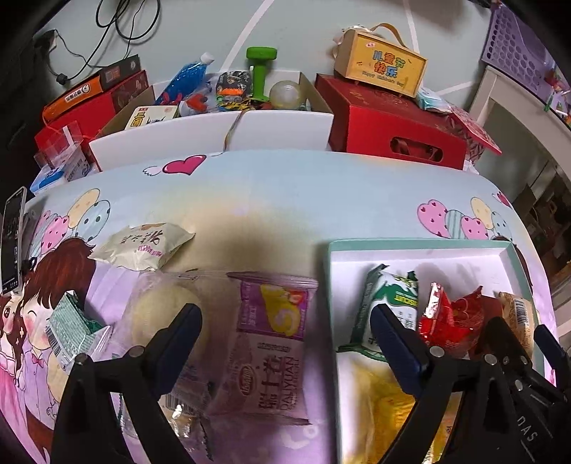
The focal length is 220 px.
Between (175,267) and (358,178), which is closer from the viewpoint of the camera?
(175,267)

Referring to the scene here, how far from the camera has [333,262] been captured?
181 millimetres

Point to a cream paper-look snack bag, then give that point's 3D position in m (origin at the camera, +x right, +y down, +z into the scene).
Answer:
[142,246], at (-0.110, 0.000, 0.145)

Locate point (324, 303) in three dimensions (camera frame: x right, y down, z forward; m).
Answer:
(0.031, 0.046, 0.167)

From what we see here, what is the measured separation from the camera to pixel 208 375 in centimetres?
10.8

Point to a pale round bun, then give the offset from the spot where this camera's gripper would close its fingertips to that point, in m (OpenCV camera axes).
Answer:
(164,303), offset (-0.073, 0.000, -0.014)

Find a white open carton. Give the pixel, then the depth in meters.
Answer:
(213,133), 0.275 meters

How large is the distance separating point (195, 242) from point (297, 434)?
0.179m

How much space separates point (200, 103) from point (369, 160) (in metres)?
0.348

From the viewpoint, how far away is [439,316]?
0.401 ft

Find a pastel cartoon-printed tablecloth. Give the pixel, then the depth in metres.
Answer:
(285, 192), 0.231 metres

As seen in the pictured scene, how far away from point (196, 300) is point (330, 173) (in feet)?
0.695

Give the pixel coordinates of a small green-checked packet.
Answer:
(72, 328)

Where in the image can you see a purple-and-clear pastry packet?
(271, 343)

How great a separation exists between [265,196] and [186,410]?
0.668 feet

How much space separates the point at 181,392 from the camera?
4.03 inches

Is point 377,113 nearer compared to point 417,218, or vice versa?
point 417,218

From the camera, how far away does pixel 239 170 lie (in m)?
0.246

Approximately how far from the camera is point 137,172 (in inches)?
9.31

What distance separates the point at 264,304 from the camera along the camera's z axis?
0.426 ft

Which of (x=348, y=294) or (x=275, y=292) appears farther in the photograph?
(x=348, y=294)

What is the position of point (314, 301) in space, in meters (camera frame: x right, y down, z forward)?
(0.024, 0.044, 0.168)

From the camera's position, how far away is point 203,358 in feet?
0.376
